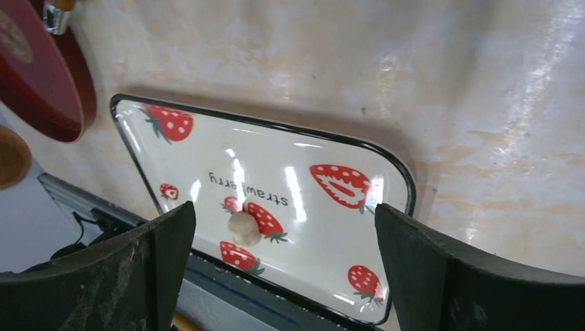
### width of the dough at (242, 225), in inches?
1.2 inches.

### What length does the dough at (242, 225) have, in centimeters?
4.5 centimeters.

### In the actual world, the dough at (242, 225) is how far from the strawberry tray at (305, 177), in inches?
4.4 inches.

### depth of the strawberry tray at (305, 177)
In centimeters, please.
28.7 centimeters.

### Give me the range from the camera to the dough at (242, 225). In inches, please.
13.8 inches.

